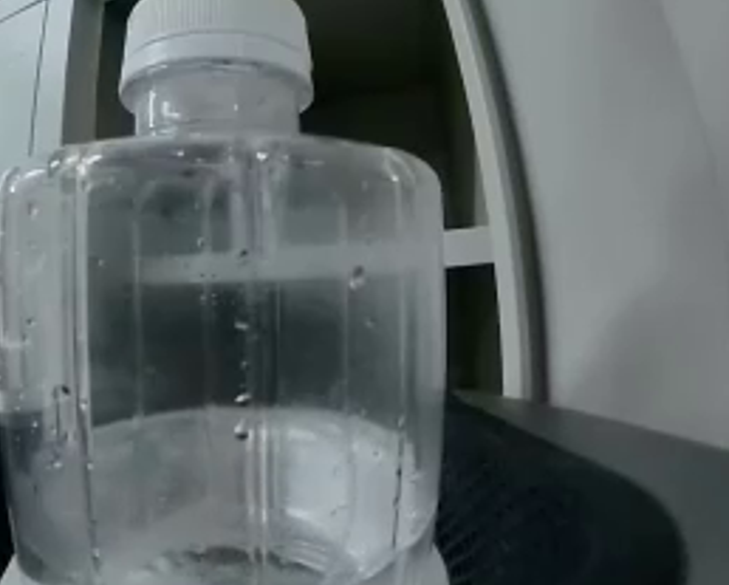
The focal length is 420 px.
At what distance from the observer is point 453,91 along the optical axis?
379mm

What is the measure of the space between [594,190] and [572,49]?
0.159 ft

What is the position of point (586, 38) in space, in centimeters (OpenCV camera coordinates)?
(7.8, -7.7, 12.6)

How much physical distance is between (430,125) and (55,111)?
1.544 ft

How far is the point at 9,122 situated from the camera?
21.3cm

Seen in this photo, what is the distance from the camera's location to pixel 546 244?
177 mm

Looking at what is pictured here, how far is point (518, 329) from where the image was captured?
0.181 metres

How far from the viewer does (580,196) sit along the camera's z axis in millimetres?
153

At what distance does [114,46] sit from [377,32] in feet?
0.875

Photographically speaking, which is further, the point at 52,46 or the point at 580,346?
the point at 52,46

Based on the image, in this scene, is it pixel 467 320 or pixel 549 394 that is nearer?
pixel 549 394

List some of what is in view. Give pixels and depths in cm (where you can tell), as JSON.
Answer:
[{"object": "white cap", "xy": [218, 46], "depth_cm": 5.7}, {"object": "bottle", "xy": [227, 436]}]

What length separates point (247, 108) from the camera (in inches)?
2.42

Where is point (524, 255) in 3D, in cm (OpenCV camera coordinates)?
(6.5, -1.3, 18.0)

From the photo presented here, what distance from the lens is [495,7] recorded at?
169 mm

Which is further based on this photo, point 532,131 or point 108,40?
point 108,40

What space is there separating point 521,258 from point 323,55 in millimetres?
354

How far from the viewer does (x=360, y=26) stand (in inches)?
14.74
